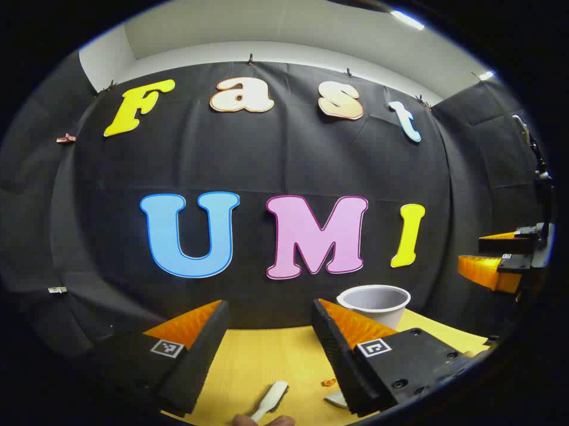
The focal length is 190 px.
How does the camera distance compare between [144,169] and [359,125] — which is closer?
[144,169]

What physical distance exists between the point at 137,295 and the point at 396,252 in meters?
1.00

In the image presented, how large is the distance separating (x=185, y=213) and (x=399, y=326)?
91.2 cm

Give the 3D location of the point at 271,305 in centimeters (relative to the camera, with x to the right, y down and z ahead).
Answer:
(-3.8, 35.0, 56.5)

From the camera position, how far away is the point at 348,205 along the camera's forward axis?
0.60 metres

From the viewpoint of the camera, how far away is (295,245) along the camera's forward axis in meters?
0.57

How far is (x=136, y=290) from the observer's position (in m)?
0.46

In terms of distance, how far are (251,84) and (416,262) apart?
106.1 cm

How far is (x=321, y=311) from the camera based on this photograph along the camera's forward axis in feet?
0.40

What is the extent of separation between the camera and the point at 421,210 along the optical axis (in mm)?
675

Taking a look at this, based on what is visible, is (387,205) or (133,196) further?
(387,205)

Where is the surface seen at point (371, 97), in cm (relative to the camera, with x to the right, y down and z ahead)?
(41.2, -59.4, 64.1)

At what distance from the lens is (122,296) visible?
0.44 meters

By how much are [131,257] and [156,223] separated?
0.18 meters

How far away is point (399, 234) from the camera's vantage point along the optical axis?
0.65 meters

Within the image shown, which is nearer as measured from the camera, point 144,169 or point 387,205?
point 144,169

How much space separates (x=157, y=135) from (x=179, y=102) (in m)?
0.17

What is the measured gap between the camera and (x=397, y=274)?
2.166 ft

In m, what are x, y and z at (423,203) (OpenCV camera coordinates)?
(0.611, -0.052, 0.667)

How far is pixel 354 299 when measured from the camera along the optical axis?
0.53 m

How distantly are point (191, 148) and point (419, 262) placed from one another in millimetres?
1048
